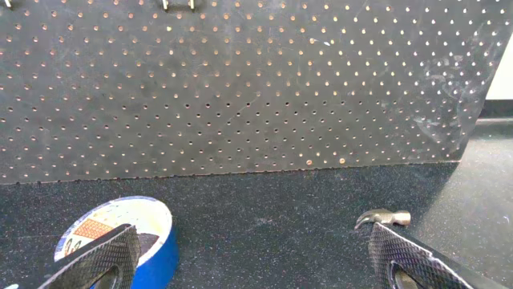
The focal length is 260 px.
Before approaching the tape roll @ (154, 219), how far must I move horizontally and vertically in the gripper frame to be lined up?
left 107 mm, down 121 mm
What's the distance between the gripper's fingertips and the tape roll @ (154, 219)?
~206 mm
